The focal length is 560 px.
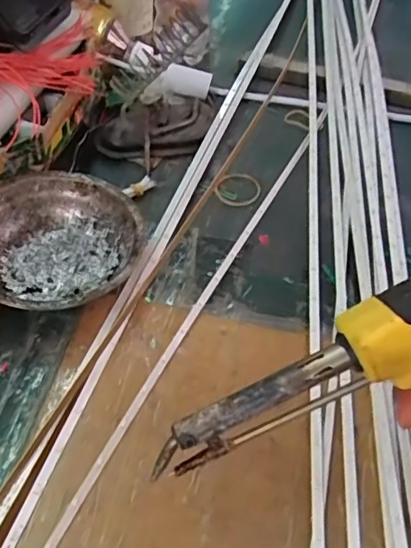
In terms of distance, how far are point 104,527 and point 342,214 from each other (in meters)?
0.280

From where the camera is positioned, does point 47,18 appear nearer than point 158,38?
Yes

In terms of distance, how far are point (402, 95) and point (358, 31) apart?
0.403 feet

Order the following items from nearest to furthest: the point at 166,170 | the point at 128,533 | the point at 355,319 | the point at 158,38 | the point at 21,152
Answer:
the point at 355,319 < the point at 128,533 < the point at 21,152 < the point at 166,170 < the point at 158,38

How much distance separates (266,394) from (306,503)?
0.092 m

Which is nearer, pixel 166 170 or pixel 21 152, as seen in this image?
pixel 21 152

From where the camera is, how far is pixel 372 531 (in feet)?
0.992

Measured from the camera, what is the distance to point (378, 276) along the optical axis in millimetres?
416

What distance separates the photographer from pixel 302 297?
40.6 centimetres

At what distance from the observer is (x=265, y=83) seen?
1.912 ft

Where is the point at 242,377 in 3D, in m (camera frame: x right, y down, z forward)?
(0.022, 0.065, 0.357)

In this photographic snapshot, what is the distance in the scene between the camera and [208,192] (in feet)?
1.534

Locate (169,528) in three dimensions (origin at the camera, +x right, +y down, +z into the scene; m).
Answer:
(-0.020, 0.132, 0.294)

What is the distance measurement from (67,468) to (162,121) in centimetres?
31.6

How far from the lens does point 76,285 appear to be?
1.267 feet

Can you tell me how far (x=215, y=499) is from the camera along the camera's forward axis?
30.7 cm

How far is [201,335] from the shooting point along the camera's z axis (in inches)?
14.72

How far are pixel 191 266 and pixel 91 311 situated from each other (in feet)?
0.275

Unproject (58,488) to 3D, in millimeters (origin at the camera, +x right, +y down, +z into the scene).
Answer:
(-81, 117, 301)

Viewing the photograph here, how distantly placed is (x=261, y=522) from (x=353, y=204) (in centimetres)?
24.7

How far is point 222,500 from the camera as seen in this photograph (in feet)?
1.004

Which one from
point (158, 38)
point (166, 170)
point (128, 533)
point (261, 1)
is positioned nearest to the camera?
point (128, 533)
